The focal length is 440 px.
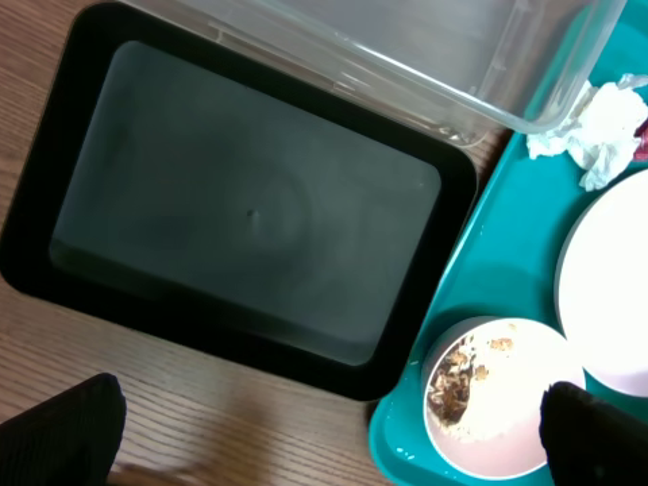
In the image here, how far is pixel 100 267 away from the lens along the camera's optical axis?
314 millimetres

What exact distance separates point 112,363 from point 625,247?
40.6 centimetres

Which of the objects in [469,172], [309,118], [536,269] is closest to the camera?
[469,172]

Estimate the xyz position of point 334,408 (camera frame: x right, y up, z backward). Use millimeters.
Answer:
(8, -130, -343)

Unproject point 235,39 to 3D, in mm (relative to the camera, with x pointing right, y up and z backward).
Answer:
(-61, 141, -305)

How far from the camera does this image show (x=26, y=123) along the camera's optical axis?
0.30 m

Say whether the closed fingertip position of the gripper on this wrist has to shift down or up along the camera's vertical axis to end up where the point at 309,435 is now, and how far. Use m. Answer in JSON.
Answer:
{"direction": "down", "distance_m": 0.117}

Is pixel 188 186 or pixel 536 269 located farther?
pixel 536 269

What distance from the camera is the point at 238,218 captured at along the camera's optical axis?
31.8 centimetres

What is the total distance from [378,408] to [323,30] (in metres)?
0.26

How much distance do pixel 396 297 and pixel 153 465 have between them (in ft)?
0.74

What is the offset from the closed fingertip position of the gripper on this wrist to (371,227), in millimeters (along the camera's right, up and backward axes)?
(34, 46, -232)

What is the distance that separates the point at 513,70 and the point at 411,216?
0.13 m

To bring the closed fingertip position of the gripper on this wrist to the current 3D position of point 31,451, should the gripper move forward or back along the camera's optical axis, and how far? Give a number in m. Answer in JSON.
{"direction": "back", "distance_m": 0.027}

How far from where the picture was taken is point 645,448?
6.4 centimetres

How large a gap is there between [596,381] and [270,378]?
0.889 ft

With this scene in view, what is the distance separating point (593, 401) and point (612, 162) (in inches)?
11.33

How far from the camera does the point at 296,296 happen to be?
32.9 cm

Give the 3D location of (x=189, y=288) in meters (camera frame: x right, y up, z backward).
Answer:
(-0.097, -0.033, -0.321)

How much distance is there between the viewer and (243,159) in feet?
1.03

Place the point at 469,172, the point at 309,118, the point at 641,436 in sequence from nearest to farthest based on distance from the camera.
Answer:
the point at 641,436 < the point at 469,172 < the point at 309,118

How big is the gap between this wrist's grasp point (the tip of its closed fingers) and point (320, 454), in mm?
284

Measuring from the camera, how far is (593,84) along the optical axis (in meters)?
0.33

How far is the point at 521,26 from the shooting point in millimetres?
321

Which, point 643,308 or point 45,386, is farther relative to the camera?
point 643,308

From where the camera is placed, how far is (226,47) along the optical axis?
11.28 inches
